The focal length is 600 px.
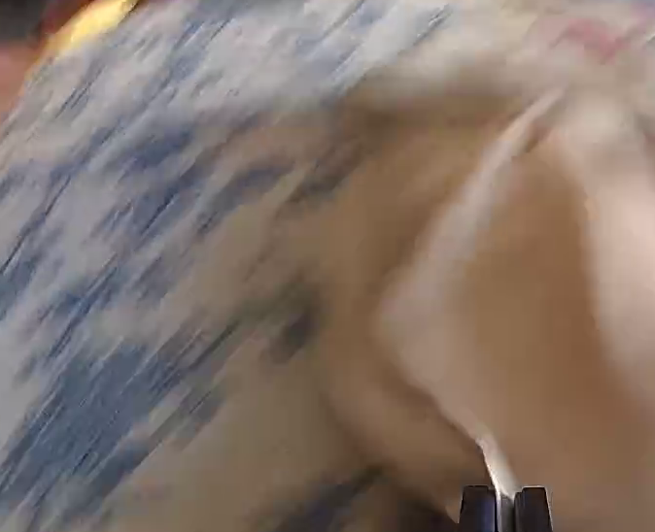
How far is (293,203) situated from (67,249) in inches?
3.75

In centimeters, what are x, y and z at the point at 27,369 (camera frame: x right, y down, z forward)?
(-10.7, 3.0, 19.0)

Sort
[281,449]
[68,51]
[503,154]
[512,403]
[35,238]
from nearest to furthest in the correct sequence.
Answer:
[512,403]
[281,449]
[503,154]
[35,238]
[68,51]

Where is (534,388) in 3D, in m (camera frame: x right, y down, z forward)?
(0.048, 0.028, 0.132)

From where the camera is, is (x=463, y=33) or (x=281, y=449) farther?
(x=463, y=33)

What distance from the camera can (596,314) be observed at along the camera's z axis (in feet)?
0.451

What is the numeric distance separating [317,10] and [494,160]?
26.5 centimetres

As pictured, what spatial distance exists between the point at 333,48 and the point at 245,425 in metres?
0.250

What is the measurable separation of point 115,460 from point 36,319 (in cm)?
7.4

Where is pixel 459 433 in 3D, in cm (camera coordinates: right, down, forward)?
(2.9, 3.7, 12.7)

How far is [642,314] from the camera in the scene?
0.133 m

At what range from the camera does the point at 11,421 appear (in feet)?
0.572

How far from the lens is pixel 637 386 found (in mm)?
122

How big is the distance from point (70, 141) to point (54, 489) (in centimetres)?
20.1

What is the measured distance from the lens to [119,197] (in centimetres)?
25.2

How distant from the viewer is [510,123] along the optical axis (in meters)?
0.201

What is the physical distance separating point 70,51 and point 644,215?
0.417 metres

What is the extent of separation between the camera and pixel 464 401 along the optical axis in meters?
0.134

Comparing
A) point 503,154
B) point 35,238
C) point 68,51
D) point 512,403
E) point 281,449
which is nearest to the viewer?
point 512,403

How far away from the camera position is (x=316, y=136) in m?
0.269

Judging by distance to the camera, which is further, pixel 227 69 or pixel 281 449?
pixel 227 69

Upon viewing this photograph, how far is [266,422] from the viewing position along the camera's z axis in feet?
0.541

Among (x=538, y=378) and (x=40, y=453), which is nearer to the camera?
(x=538, y=378)
